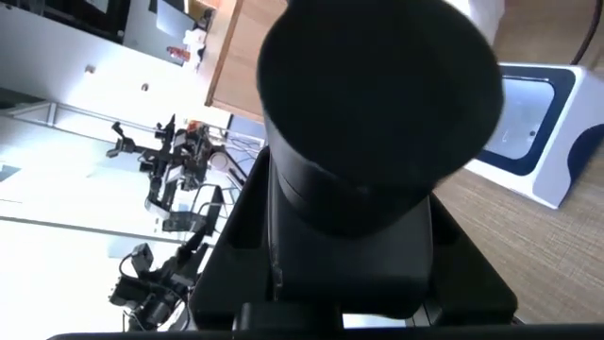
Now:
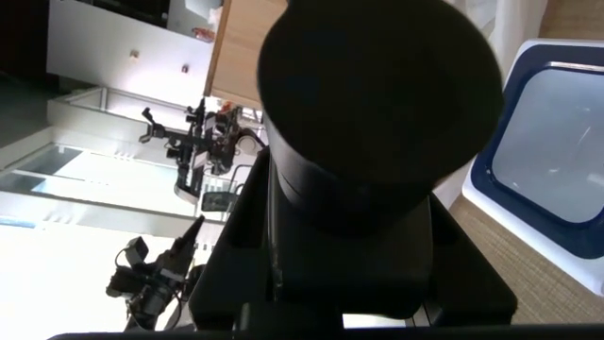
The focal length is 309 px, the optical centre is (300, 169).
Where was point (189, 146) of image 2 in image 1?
[163, 160]
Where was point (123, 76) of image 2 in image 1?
[76, 91]
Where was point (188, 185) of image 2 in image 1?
[159, 199]
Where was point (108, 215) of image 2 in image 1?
[59, 237]
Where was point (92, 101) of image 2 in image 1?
[38, 116]
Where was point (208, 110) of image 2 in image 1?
[177, 127]
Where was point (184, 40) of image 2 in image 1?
[144, 58]
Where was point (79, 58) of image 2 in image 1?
[25, 70]
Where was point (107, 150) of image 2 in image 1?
[56, 168]
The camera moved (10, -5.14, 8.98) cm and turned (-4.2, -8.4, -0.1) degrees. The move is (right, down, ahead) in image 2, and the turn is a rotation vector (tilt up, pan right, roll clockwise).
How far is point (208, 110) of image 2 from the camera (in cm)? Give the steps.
In image 1: (177, 127)
Lens distortion: small
Corrected for the turn = (177, 127) rotated by (4.2, 8.4, 0.1) degrees = (226, 106)
Disparity in x = 226 - 208 = 18 px
Pixels from centre = 226 - 300 = -74 px
Depth = (focal length × move right - pixels from centre × move ahead) / disparity = (309 × 10 - (-74) × 8.98) / 18 = (3090 - (-664.52)) / 18 = 3754.52 / 18 = 208.6 cm
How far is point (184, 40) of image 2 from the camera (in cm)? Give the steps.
In image 1: (144, 58)
Lens distortion: small
Corrected for the turn = (144, 58) rotated by (4.2, 8.4, 0.1) degrees = (194, 39)
Disparity in x = 194 - 184 = 10 px
Pixels from centre = 194 - 300 = -106 px
Depth = (focal length × move right - pixels from centre × move ahead) / disparity = (309 × 10 - (-106) × 8.98) / 10 = (3090 - (-951.88)) / 10 = 4041.88 / 10 = 404.2 cm
